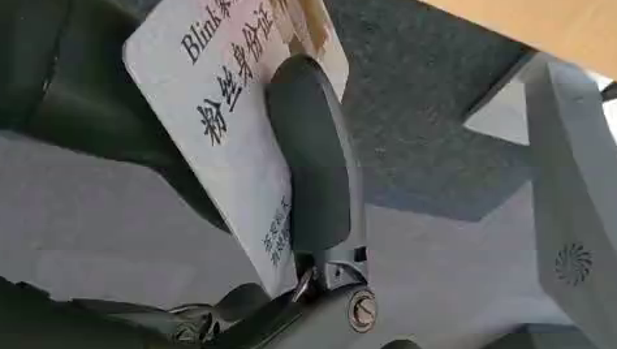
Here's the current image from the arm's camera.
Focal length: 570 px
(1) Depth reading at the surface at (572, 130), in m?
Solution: 1.28 metres
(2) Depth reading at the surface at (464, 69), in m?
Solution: 1.40 metres
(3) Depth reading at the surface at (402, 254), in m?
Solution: 2.15 metres
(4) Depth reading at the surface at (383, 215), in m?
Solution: 1.89 metres
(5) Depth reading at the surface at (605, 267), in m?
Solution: 1.10 metres
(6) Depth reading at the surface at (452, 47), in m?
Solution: 1.34 metres
